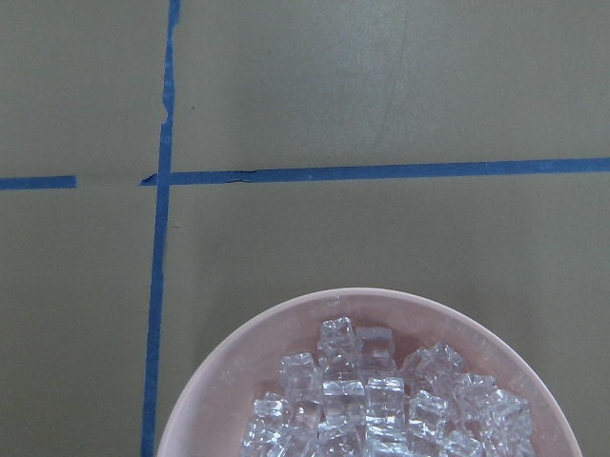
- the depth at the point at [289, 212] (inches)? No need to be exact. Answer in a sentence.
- From the viewpoint of this photo, the point at [289, 212] is 13 in away.
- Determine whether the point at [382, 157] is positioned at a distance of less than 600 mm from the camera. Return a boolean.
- true
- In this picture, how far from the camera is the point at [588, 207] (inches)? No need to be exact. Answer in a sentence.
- The estimated depth of the point at [588, 207] from the camera is 12 in.
